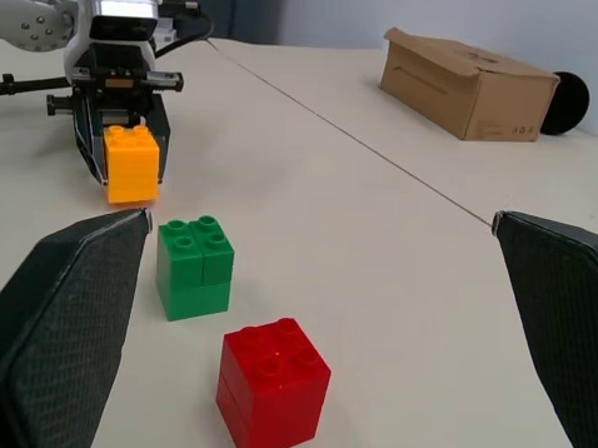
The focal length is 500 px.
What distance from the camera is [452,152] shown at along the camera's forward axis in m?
0.510

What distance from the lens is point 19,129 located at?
38.5cm

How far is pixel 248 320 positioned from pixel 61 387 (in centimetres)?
18.4

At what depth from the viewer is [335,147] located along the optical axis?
471 millimetres

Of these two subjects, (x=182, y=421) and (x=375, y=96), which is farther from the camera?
(x=375, y=96)

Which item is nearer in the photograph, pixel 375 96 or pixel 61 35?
pixel 61 35

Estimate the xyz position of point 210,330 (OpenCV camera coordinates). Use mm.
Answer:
(-42, 50, 238)

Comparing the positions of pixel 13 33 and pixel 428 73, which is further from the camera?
pixel 428 73

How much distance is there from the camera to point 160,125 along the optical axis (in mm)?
335

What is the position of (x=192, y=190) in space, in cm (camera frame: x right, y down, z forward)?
(-7.5, -2.4, 34.9)

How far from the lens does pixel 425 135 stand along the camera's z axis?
54.1 cm

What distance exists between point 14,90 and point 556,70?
68.7cm

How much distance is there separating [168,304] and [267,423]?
0.280ft

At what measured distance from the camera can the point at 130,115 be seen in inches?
13.17

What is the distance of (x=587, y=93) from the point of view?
2.023 feet

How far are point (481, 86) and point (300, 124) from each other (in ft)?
0.669

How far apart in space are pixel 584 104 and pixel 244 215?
20.38 inches

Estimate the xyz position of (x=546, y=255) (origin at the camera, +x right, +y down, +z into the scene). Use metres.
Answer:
(0.041, 0.005, 0.083)

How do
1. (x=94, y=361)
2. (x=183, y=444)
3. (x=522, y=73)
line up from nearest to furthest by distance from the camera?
(x=94, y=361) < (x=183, y=444) < (x=522, y=73)

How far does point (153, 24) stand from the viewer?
30.1 cm

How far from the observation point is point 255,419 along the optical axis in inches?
6.80

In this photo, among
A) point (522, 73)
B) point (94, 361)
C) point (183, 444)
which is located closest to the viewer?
point (94, 361)

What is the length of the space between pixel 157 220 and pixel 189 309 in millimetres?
88
